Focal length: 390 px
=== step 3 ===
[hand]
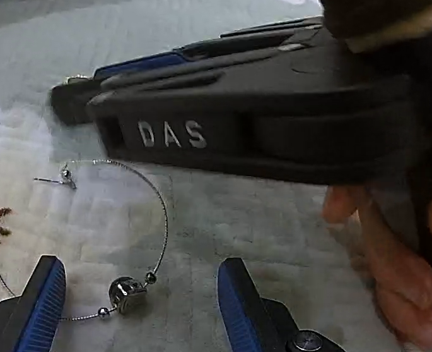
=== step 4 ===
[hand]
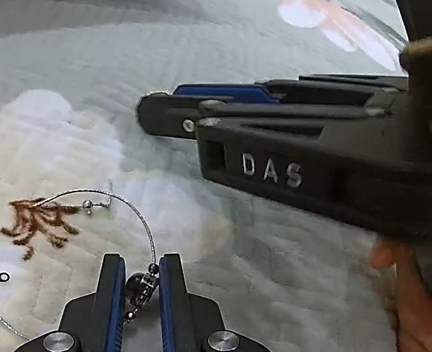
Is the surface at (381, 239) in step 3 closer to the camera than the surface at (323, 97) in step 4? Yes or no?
yes
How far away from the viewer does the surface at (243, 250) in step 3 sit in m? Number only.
0.143
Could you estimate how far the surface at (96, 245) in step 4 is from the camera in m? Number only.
0.128
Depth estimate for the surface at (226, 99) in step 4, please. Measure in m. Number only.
0.161
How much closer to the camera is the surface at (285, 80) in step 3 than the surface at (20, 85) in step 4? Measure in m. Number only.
0.091
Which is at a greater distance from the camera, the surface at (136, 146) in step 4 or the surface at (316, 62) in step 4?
surface at (316, 62) in step 4
